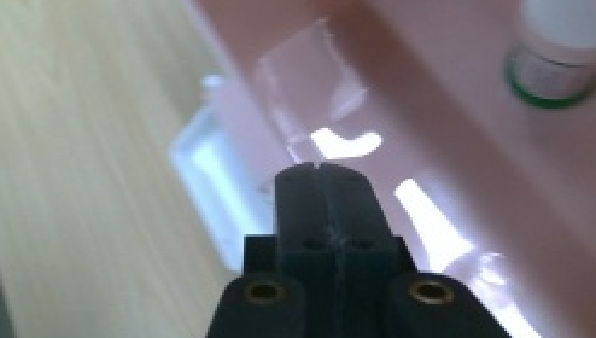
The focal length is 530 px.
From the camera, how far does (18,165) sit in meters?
0.297

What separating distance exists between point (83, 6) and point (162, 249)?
0.174 m

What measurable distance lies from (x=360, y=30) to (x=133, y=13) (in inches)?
5.55

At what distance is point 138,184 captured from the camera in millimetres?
276

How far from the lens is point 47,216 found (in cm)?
28.2

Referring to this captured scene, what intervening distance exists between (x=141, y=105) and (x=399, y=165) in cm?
14.7

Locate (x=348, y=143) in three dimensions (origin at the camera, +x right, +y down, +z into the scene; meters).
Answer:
(0.024, -0.012, 0.257)

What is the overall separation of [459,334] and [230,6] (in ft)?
0.687

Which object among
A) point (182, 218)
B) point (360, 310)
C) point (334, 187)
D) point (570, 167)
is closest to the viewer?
point (360, 310)

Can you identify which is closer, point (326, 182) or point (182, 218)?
point (326, 182)

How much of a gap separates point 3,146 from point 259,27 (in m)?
0.171

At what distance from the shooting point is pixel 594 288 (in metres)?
0.215

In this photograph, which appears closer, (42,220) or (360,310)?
(360,310)

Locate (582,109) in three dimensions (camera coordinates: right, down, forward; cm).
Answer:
(12.7, -2.6, 24.0)

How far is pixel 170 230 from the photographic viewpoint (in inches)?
10.38

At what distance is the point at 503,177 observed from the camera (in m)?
0.237

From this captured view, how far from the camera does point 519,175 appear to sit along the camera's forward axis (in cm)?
23.6

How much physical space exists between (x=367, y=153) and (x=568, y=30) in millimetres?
97

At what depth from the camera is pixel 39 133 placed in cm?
30.2

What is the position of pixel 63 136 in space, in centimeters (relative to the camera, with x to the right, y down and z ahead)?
(-13.6, -1.9, 29.7)

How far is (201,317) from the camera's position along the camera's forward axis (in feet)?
0.805

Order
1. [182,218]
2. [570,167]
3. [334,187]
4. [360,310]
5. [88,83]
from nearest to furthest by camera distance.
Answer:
[360,310] < [334,187] < [570,167] < [182,218] < [88,83]

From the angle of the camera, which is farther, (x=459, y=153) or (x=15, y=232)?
(x=15, y=232)
